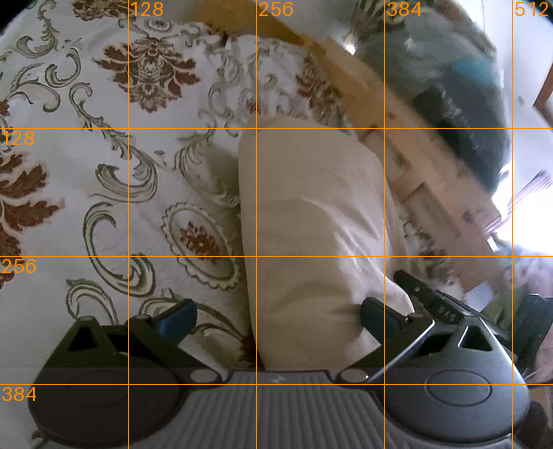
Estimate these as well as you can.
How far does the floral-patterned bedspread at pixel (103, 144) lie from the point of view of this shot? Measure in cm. 17.6 cm
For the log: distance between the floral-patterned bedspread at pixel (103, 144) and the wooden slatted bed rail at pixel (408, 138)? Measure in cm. 58.6 cm
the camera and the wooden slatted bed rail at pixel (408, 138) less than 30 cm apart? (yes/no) no
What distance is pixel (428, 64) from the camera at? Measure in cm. 39.8 cm
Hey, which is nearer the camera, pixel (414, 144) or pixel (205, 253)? pixel (205, 253)
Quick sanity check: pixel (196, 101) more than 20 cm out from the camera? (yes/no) yes
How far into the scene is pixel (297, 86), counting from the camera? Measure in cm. 46.6 cm
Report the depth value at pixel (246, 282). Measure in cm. 20.5 cm
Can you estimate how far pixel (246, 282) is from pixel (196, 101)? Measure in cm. 27.3 cm
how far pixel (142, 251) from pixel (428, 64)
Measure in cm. 63.2 cm
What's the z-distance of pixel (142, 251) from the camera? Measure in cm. 15.5 cm
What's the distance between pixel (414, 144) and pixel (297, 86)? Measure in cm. 29.5 cm
